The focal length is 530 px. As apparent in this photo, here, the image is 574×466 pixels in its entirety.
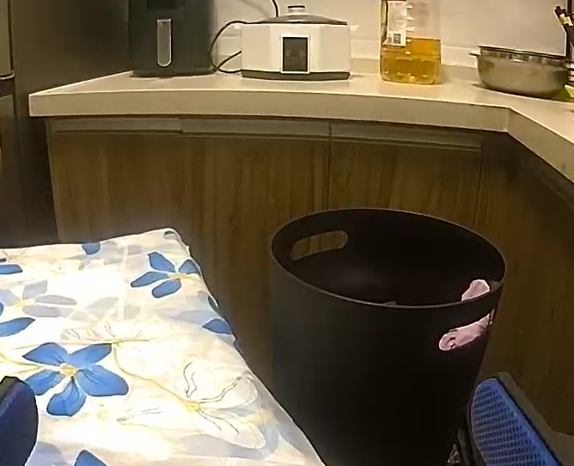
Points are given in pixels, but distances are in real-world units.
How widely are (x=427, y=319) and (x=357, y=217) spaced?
21.9 cm

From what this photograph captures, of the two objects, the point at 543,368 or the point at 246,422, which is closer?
the point at 246,422

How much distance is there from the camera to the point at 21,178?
102.2 cm

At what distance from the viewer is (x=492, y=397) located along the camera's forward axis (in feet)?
0.355

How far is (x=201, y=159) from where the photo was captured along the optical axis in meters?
1.042

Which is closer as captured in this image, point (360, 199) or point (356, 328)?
point (356, 328)

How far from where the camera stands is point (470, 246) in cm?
53.3

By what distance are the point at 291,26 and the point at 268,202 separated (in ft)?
1.384

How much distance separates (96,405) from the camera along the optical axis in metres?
0.368

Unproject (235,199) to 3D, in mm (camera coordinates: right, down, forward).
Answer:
(-102, -68, 1061)

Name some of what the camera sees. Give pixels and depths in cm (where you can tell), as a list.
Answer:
- pink scrap (473,291)
- flowered worktop (100,450): 32.5 cm
- black bin (384,364): 40.6 cm

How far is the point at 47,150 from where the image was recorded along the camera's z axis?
111.3cm

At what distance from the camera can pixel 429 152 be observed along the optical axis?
3.213 ft

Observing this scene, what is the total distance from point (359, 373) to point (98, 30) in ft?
4.038

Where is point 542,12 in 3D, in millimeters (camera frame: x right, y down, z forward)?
(754, -639, 1328)

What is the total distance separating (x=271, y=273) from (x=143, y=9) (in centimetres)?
103.4

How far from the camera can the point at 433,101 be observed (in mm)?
927

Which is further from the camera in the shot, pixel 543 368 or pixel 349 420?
pixel 543 368
